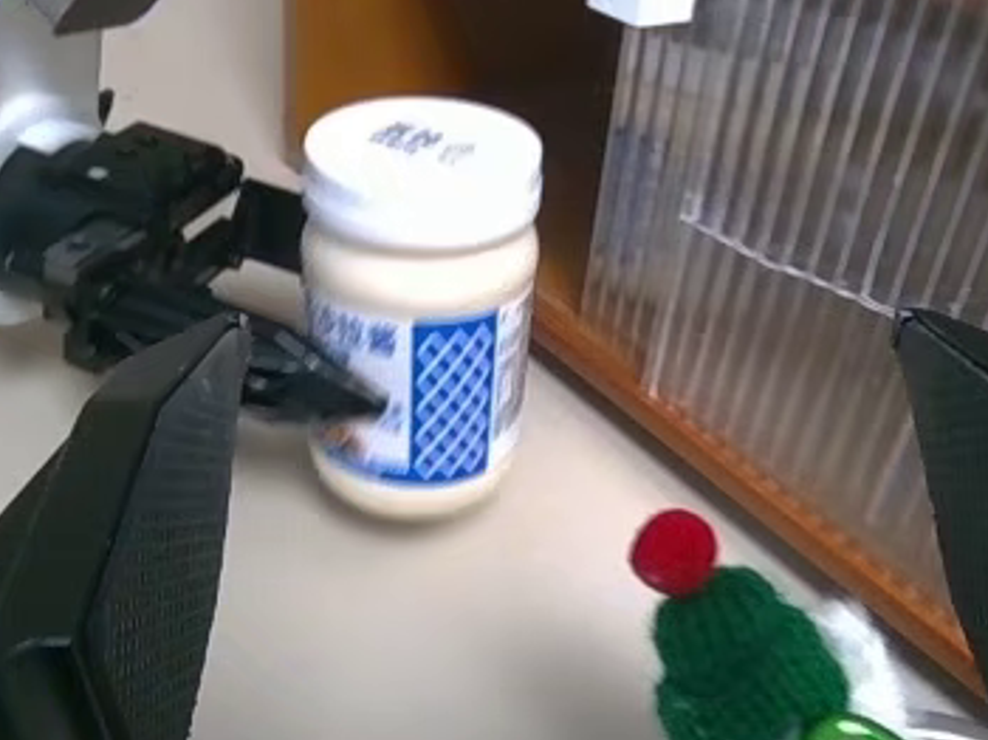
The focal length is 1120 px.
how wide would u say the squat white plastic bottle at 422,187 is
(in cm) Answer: Looks like 5.3cm.
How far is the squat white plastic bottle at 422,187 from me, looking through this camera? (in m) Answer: The depth is 0.246m.
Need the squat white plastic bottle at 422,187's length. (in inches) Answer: It measures roughly 4.2in.
